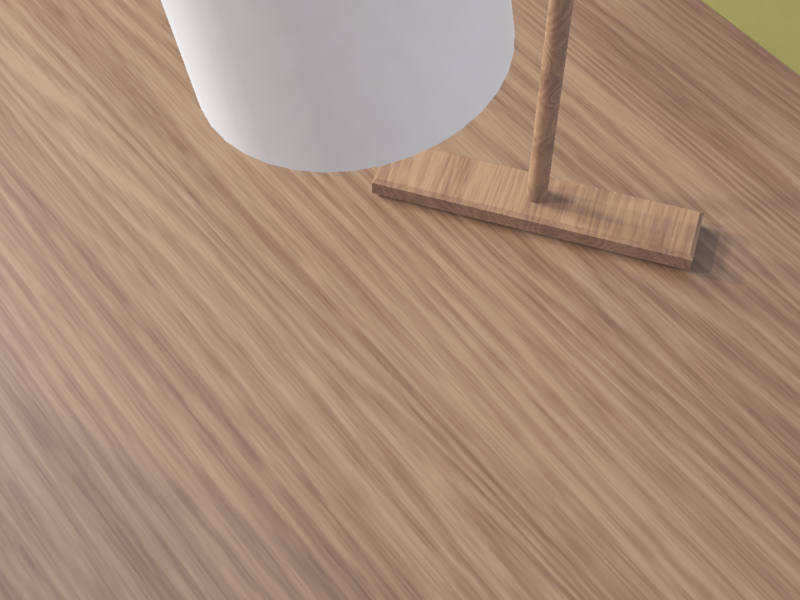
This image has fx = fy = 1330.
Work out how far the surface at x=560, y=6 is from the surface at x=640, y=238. 139 millimeters
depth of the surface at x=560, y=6 543 millimeters
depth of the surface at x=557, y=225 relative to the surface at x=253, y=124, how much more 329 millimeters
